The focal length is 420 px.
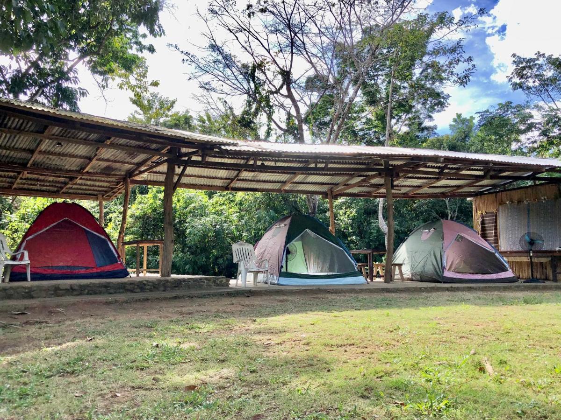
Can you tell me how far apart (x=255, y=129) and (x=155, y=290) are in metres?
13.1

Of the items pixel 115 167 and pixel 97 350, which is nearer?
pixel 97 350

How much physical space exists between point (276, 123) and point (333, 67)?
3613 mm

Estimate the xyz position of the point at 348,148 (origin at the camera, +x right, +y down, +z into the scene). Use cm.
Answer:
(158, -142, 976)

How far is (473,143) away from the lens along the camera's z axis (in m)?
22.0

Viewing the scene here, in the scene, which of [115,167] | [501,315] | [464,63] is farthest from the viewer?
[464,63]

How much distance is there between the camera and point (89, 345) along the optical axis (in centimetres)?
382

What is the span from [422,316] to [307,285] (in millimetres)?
4118

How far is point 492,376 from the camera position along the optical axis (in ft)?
9.37

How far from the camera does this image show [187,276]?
8672 millimetres

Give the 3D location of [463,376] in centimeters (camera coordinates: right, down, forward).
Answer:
(124, 112, 285)

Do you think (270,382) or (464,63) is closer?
(270,382)

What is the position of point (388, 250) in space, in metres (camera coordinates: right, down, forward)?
(2.48, 0.94, 9.73)

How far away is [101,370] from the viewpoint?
10.1 ft

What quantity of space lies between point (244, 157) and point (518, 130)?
20627 millimetres

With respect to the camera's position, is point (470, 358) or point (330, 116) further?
point (330, 116)

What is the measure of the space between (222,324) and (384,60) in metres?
17.6

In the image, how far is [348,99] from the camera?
19.7m

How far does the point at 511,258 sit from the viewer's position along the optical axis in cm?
1181

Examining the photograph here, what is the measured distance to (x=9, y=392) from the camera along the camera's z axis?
2.63m

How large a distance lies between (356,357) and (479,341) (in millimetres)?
1260

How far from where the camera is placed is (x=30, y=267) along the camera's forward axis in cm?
780

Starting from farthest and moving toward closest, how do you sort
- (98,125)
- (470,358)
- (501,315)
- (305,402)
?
1. (98,125)
2. (501,315)
3. (470,358)
4. (305,402)
